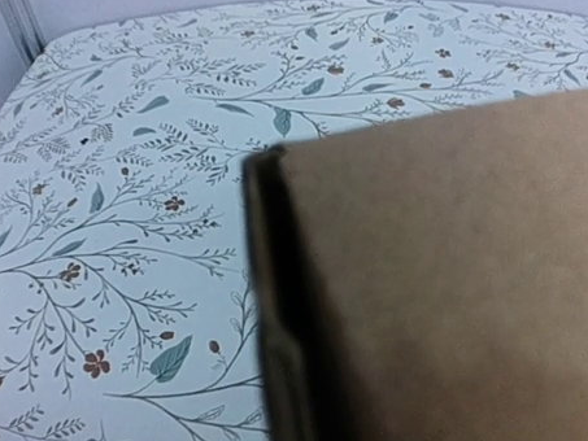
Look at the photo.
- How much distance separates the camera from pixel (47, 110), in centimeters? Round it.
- Somewhere near 42 cm.
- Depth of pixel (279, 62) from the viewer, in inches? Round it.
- Roughly 17 in from the viewpoint.
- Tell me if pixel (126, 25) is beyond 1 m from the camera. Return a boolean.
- False
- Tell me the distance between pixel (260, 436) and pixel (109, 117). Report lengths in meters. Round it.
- Straight line: 0.32 m.
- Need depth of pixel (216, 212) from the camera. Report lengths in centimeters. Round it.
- The camera is 31 cm from pixel (216, 212).
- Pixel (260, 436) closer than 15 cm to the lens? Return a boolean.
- False
